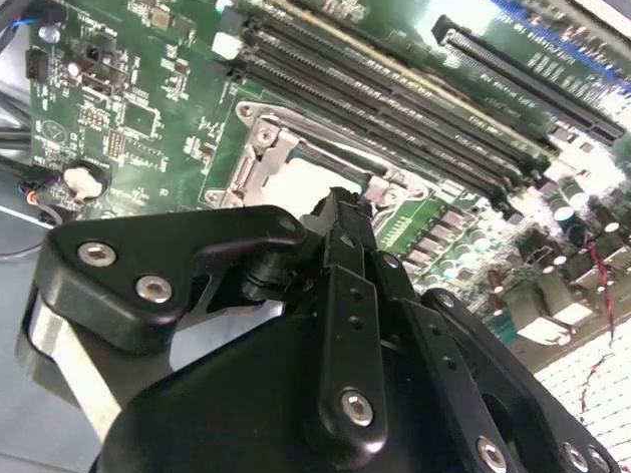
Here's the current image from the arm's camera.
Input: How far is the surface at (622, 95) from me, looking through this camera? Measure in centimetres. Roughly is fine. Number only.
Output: 16
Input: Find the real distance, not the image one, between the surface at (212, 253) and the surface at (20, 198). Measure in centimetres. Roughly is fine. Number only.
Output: 22
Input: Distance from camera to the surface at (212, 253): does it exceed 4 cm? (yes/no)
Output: yes
